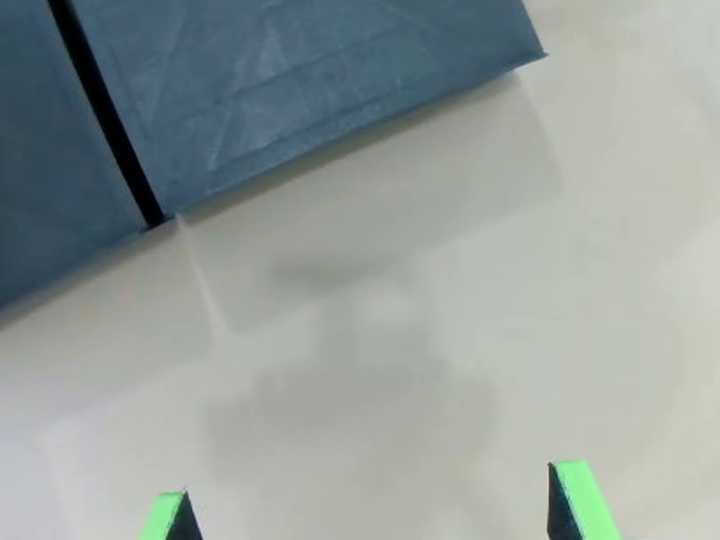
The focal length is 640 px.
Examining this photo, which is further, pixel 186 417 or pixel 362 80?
pixel 186 417

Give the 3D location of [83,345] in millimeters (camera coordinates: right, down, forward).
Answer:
(-170, 44, 368)

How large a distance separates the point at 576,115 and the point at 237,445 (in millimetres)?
286

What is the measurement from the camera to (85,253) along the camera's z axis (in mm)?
306

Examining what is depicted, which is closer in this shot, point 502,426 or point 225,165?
point 225,165

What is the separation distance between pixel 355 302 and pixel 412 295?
0.107 feet

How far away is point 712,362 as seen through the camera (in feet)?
1.184

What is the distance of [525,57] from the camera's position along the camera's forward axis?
31.2 centimetres

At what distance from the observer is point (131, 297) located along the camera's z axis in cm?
37.0

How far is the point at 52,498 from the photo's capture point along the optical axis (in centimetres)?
36.1

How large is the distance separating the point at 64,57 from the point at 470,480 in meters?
0.322

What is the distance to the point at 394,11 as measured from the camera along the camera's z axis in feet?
1.000

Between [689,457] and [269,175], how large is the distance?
12.36 inches

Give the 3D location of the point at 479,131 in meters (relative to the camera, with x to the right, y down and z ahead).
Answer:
(0.071, -0.083, 0.374)

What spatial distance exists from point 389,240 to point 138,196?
143 millimetres

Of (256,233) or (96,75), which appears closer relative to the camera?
(96,75)

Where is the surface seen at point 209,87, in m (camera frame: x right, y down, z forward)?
(-0.074, -0.091, 0.303)

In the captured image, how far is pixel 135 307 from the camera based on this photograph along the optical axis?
369mm

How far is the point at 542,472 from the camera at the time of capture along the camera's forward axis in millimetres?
357

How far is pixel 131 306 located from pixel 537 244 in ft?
0.803

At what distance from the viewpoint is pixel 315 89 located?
307mm
